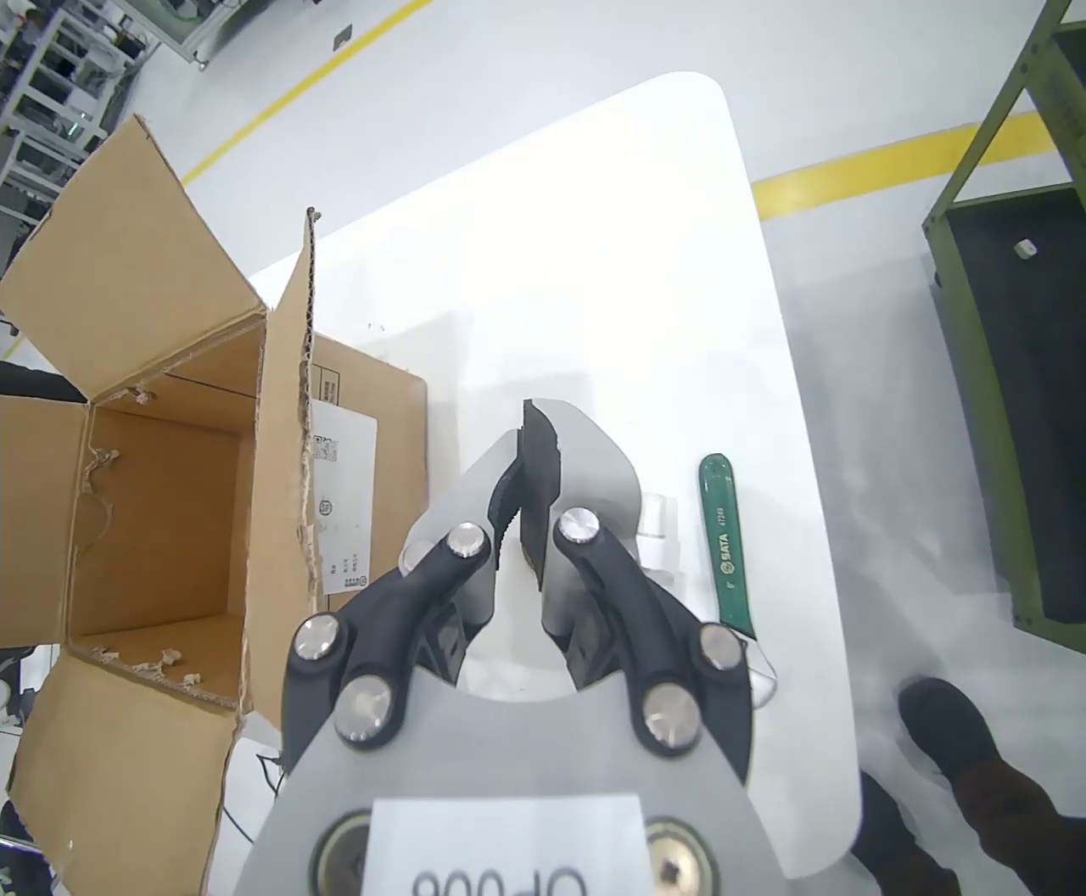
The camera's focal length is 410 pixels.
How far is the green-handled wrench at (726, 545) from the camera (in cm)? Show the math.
Actual size ≈ 15.2 cm
Endpoints: (707, 456), (760, 706)
Size in pixels = √((760 - 707)² + (706 - 456)²) = 256 px
Distance from the camera = focal length × actual size / size in pixels = 410 × 15.2 / 256 = 24.3 cm
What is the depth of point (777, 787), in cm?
22.4
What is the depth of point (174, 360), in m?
0.312
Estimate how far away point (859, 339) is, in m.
0.737
